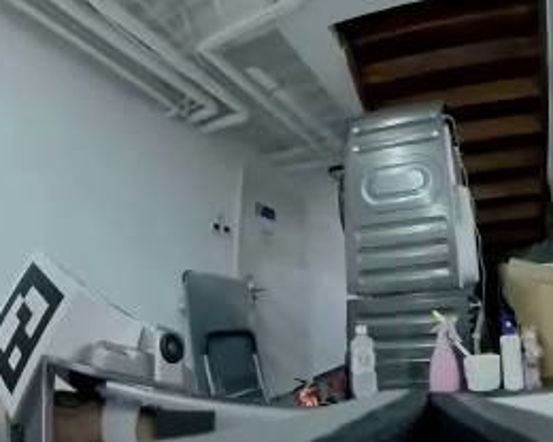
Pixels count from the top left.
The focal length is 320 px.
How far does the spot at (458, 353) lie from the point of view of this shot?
75 centimeters

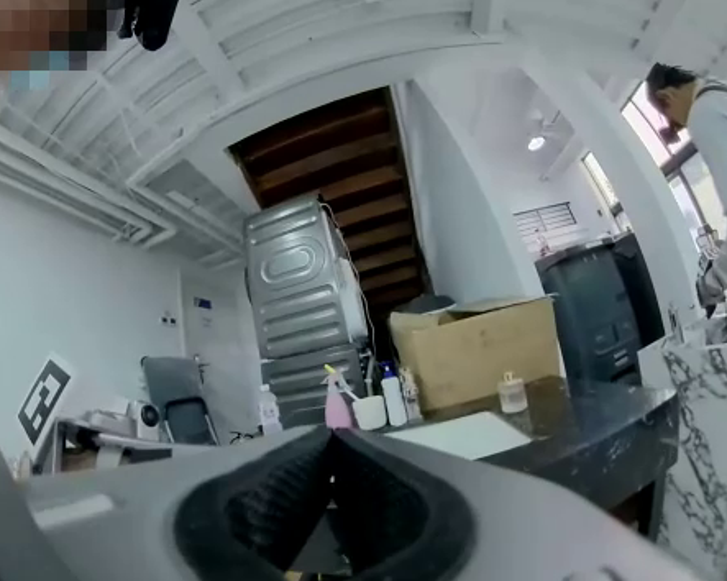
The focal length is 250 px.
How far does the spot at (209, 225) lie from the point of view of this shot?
215 centimeters

